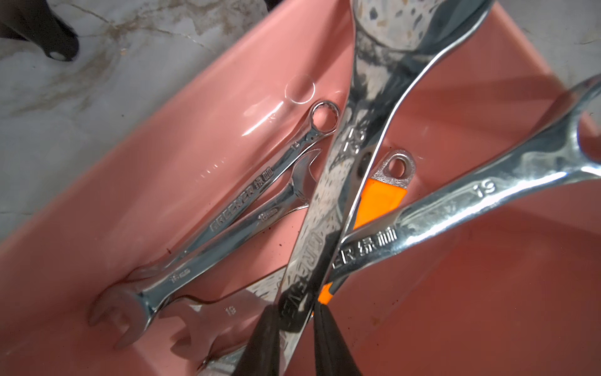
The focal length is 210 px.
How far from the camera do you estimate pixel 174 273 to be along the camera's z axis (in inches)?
4.96

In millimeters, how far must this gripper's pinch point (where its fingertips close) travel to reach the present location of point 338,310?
55

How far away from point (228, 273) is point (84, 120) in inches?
5.31

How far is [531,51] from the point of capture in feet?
0.239

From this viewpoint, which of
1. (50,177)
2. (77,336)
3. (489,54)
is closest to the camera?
(489,54)

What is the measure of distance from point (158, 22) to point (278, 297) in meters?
0.186

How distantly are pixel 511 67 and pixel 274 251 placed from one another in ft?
0.450

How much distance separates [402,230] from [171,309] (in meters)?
0.137

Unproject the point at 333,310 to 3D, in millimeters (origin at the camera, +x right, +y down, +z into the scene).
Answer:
(23, 71, 139)

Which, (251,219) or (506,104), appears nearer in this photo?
(506,104)

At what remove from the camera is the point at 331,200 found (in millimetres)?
85

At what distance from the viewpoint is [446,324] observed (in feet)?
0.385

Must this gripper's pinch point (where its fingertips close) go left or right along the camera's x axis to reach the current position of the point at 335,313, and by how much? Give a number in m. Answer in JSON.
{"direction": "right", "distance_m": 0.025}

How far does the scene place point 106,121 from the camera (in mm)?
141

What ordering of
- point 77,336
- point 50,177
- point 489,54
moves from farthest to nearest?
point 50,177 → point 77,336 → point 489,54

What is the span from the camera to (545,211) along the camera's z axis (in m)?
0.099

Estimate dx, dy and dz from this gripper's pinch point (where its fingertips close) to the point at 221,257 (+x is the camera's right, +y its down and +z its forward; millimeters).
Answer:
(-47, -14, 37)

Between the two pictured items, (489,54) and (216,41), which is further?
(216,41)

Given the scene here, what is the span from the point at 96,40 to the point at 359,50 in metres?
0.179

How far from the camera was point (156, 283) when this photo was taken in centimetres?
12.4

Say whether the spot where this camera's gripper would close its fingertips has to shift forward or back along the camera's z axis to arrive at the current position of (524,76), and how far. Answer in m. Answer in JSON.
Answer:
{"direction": "back", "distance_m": 0.018}

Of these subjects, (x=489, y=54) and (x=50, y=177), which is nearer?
(x=489, y=54)

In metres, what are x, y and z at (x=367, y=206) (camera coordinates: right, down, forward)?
(0.043, 0.007, 0.128)

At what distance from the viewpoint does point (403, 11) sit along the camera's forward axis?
0.238 ft

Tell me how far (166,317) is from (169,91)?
0.452 feet

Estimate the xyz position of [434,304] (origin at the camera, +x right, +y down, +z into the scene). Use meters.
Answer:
(0.084, 0.062, 0.129)

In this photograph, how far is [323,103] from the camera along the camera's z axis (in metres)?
0.139
